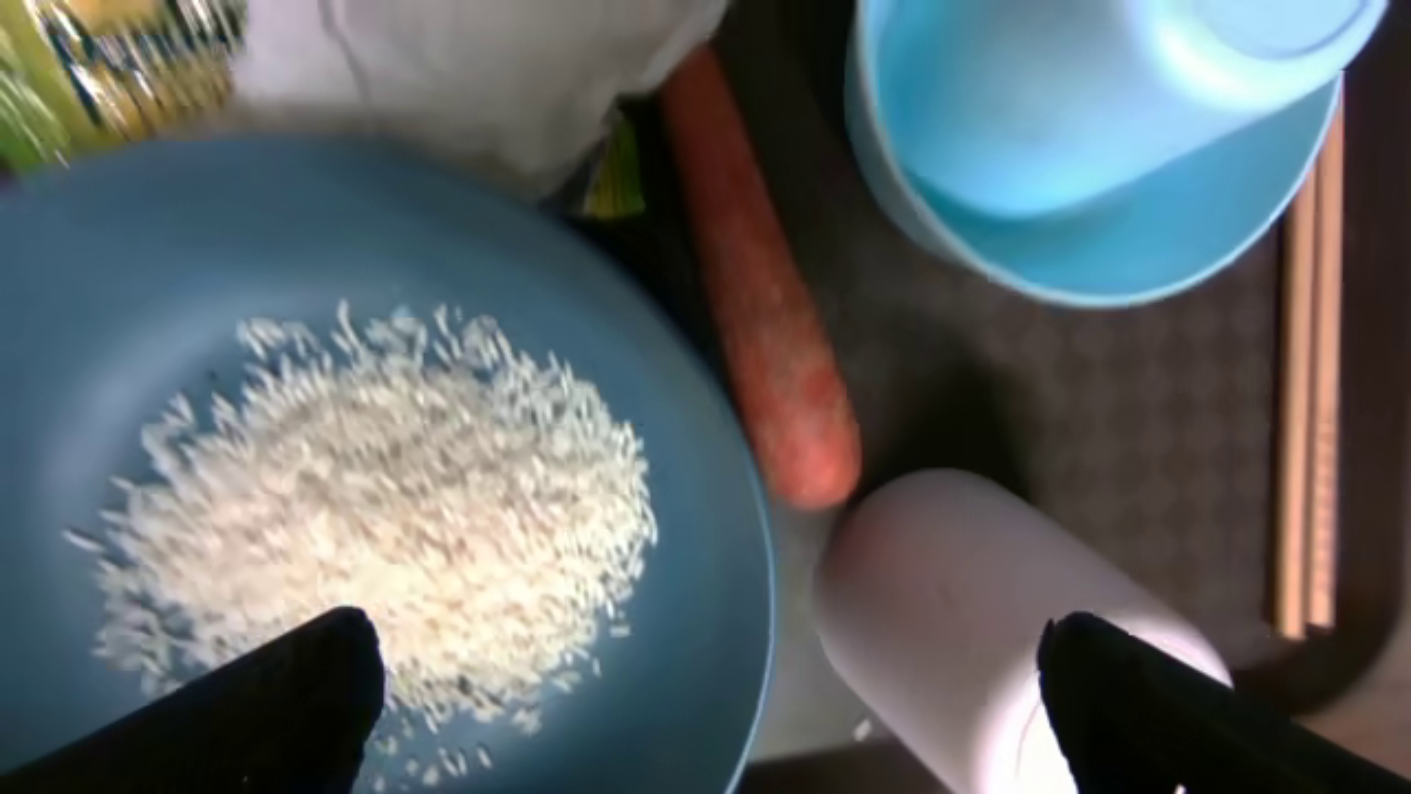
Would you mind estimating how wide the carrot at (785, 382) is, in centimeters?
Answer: 2.3 cm
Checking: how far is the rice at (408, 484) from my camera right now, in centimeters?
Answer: 18.5 cm
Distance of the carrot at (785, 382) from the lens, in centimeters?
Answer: 17.7 cm
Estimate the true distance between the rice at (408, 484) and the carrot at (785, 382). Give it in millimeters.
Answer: 100 mm
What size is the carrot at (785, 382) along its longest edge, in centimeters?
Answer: 11.6 cm
